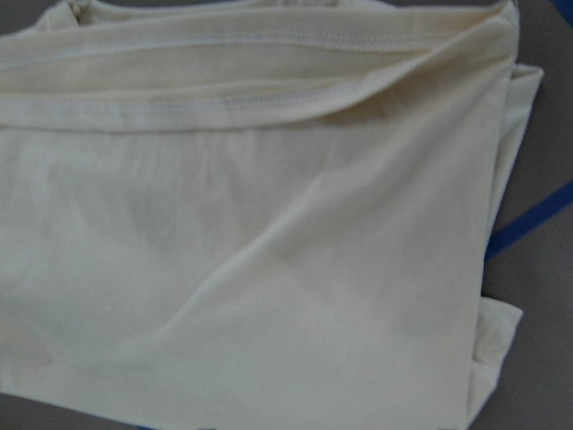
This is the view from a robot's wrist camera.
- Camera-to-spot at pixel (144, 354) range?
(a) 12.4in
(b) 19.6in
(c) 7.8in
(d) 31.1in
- (a)
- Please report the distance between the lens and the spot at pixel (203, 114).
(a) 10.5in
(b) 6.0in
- (a)
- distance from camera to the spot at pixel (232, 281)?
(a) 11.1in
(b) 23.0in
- (a)
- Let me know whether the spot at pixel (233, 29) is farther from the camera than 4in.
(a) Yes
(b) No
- (a)
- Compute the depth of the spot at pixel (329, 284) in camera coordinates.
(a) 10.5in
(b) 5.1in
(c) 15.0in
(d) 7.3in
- (a)
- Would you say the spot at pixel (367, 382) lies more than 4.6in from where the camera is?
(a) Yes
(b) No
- (a)
